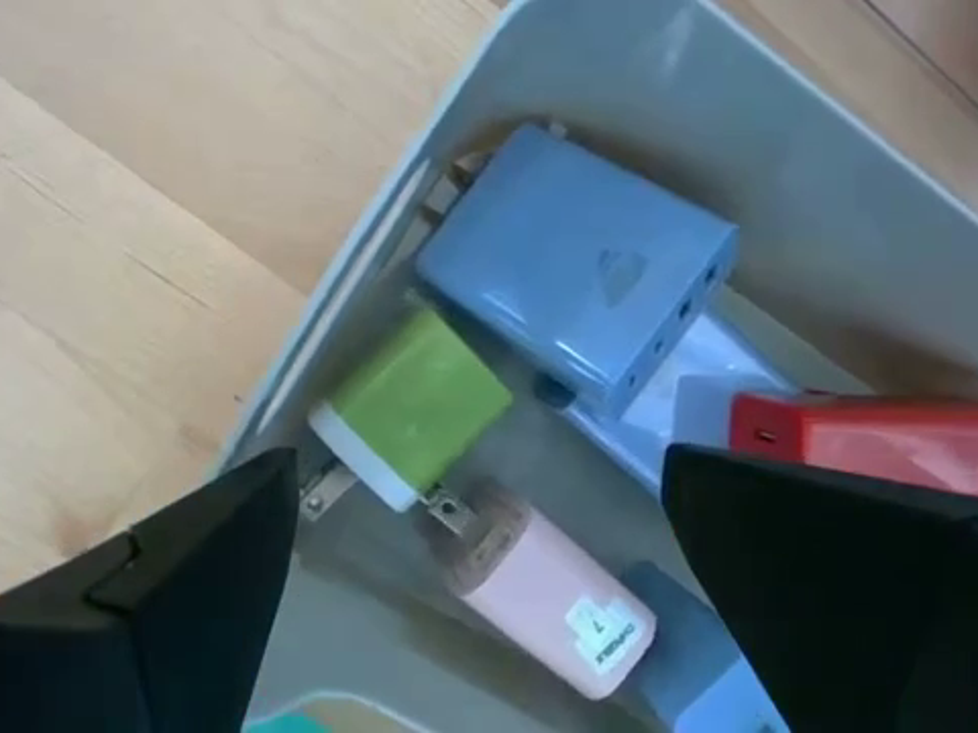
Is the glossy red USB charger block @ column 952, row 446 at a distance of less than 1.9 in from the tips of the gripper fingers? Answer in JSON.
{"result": false}
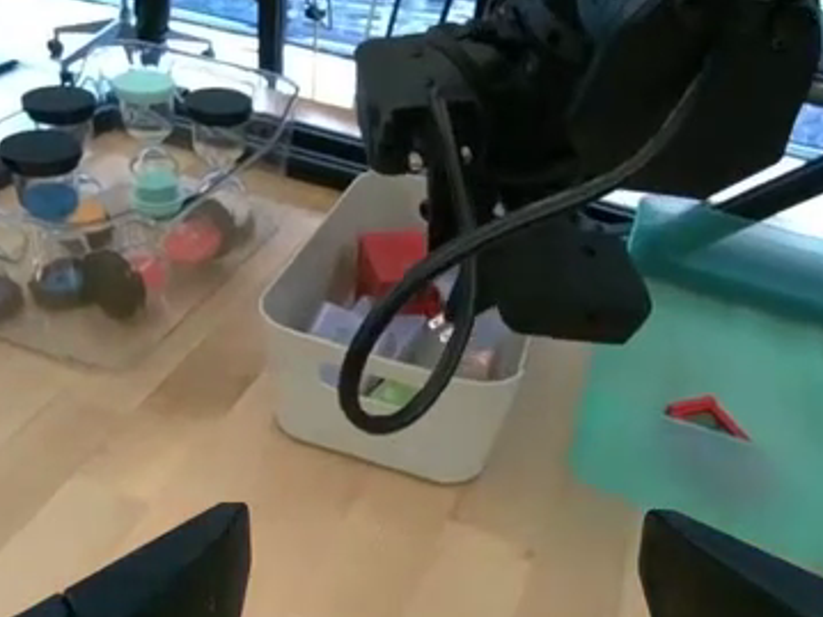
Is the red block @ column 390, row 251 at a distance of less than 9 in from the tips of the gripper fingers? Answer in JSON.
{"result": false}
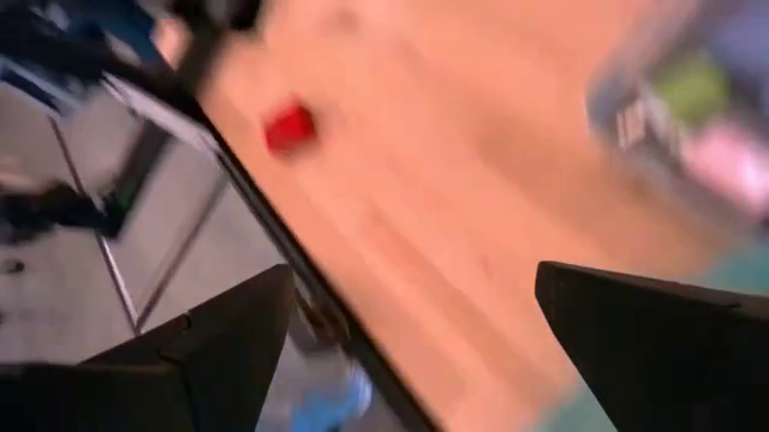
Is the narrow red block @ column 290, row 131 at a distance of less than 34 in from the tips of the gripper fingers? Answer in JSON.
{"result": true}
